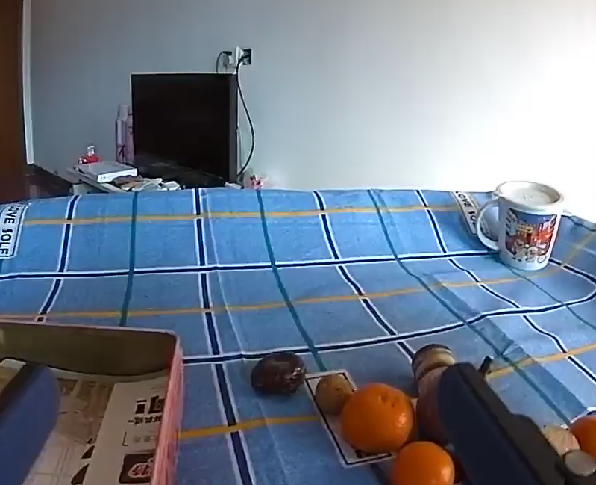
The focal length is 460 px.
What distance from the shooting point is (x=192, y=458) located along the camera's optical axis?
0.804ft

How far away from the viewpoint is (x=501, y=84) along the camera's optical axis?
1177mm

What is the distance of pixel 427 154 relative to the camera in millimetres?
1402

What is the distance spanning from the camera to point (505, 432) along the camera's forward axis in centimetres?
7.9

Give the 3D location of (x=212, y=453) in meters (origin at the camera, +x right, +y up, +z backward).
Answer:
(-0.049, -0.127, -0.249)

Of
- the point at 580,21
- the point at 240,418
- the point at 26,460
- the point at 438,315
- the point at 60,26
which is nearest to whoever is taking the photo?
the point at 26,460

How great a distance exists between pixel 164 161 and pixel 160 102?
0.283m

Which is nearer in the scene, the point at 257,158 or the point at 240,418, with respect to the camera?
the point at 240,418

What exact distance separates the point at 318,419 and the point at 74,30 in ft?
11.415

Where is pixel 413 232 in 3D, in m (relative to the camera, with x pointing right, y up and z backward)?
(0.153, 0.012, -0.589)

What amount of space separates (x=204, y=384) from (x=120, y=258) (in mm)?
219

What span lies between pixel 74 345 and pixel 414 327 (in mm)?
291

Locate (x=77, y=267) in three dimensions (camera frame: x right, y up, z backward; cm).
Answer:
(-23.6, -2.7, -45.0)

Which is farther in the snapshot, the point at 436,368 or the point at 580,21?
the point at 580,21

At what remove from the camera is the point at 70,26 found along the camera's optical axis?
287.2 cm

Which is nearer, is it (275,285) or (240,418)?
(240,418)

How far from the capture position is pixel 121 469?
225mm

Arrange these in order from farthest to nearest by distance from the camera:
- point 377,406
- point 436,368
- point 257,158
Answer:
point 257,158
point 436,368
point 377,406

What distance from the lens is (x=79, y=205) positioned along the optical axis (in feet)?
1.647

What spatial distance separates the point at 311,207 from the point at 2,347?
39.9 centimetres

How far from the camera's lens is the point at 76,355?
0.293 m

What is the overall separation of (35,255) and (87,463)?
0.304 m

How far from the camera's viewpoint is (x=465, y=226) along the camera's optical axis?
0.618 metres
